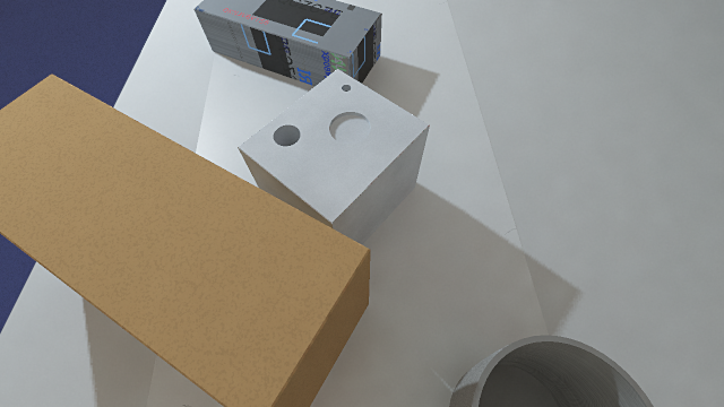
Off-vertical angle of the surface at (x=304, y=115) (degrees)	90
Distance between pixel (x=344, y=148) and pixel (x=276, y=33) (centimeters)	16.9
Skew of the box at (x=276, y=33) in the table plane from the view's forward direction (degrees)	64
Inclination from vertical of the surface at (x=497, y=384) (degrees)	90
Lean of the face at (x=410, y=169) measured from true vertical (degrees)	0
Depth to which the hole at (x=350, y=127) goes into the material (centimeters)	0.3
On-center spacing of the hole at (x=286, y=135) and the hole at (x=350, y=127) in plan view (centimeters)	4.0
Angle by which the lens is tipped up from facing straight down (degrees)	28
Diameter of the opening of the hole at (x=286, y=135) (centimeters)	1.7
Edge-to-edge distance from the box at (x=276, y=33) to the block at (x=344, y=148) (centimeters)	4.8
